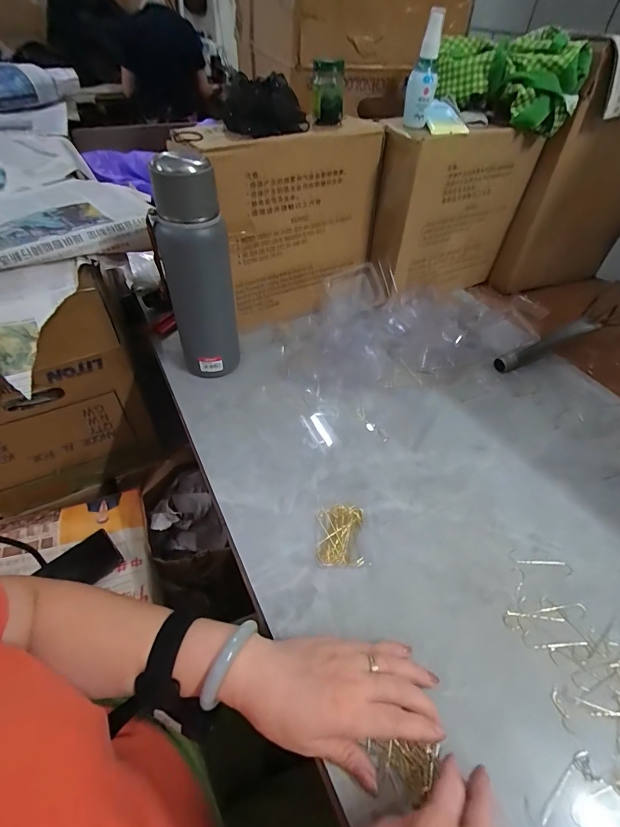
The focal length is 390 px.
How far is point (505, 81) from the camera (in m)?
0.547
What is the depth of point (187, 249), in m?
0.487
